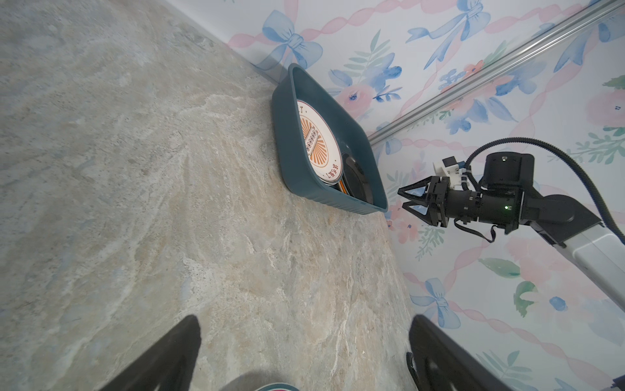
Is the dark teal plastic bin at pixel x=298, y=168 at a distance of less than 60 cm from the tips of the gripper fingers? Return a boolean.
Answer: True
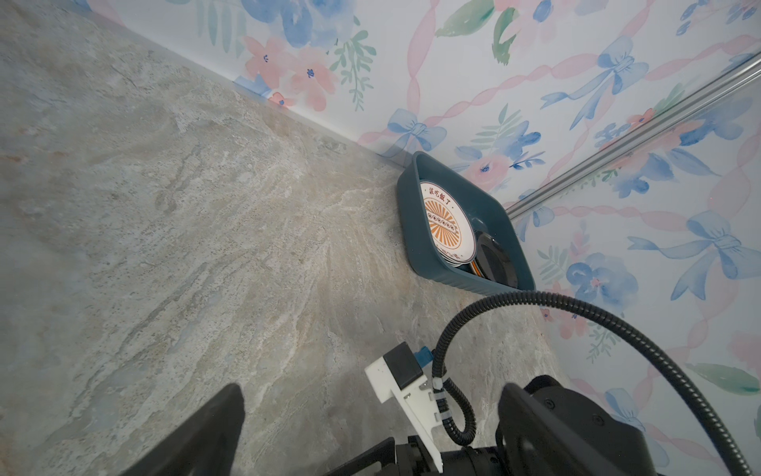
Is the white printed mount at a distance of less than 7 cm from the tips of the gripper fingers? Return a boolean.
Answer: False
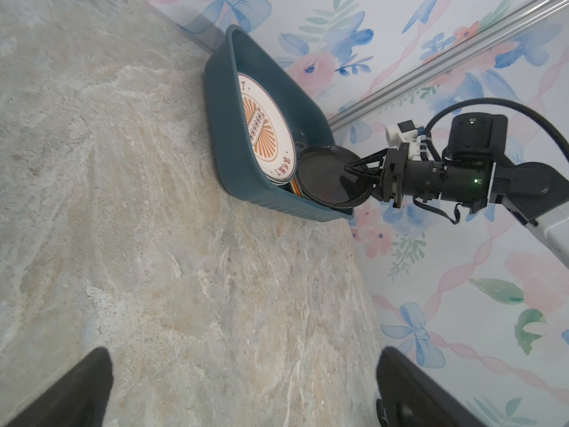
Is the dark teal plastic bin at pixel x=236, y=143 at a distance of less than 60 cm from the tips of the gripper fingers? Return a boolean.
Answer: True
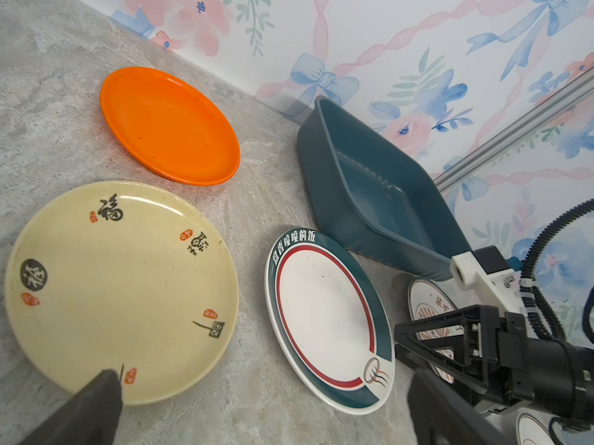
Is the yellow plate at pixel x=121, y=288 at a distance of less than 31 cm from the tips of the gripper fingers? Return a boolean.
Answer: True
